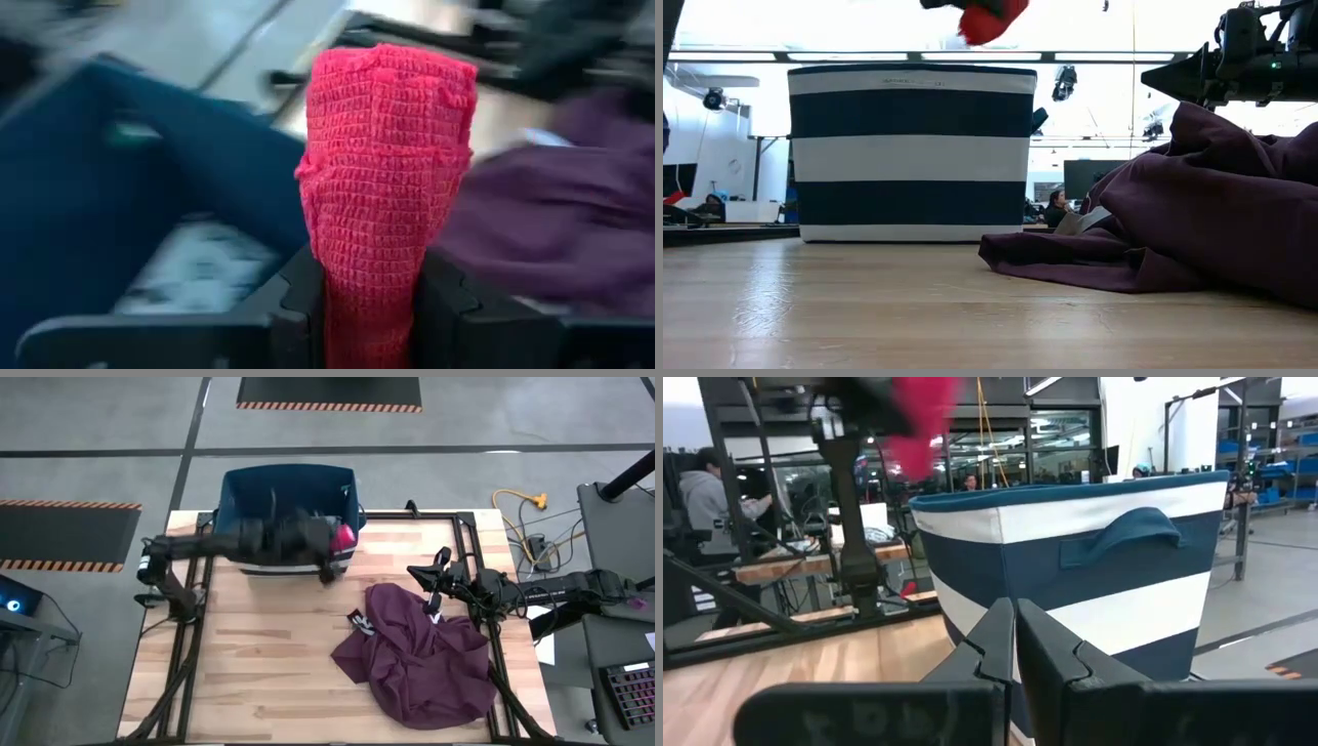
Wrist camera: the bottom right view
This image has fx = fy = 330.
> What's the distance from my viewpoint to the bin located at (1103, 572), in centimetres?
29.3 cm
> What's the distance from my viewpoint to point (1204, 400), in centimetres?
466.1 cm
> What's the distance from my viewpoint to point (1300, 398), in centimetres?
493.4 cm
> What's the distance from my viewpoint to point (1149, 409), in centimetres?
491.8 cm
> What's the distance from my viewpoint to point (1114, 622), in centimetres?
31.7 cm
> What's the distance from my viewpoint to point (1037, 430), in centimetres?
513.3 cm
